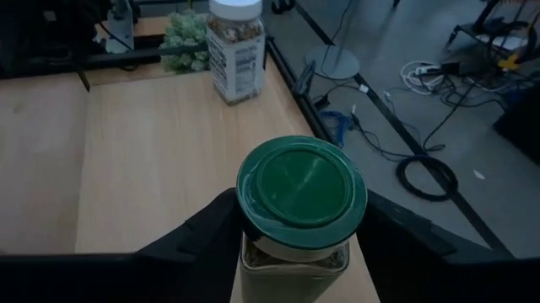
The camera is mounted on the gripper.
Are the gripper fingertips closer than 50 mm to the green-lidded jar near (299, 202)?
Yes.

